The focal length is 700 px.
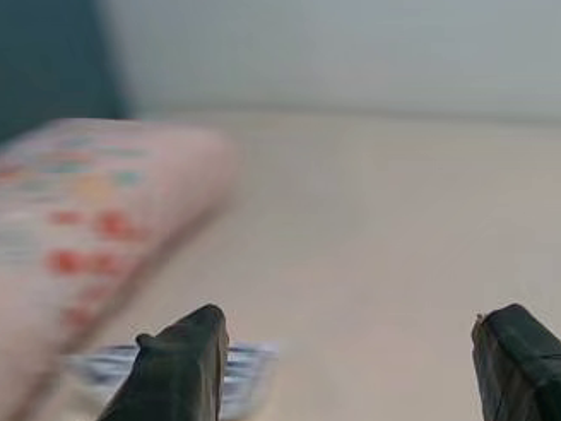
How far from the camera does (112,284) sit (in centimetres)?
76.1

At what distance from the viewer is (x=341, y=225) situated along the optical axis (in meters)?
0.870

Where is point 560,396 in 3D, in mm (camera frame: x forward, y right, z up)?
(77, 31, -21)

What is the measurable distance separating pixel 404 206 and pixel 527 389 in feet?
2.671

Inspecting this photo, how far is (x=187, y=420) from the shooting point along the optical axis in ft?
0.243

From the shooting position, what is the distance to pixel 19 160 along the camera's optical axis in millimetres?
863

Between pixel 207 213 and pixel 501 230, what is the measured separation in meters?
0.371

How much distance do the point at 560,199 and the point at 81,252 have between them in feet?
1.861

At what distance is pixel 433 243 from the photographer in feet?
2.650

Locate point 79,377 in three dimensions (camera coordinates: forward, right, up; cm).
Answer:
(69.2, -20.2, -16.8)

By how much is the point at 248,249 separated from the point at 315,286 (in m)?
0.120

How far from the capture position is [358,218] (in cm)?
87.6

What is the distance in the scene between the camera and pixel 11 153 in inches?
35.08

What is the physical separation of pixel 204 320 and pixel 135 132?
823mm

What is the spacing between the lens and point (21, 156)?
0.867 m

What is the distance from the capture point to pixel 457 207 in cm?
86.4

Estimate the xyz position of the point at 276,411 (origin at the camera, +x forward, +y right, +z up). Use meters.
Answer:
(0.612, -0.004, -0.179)
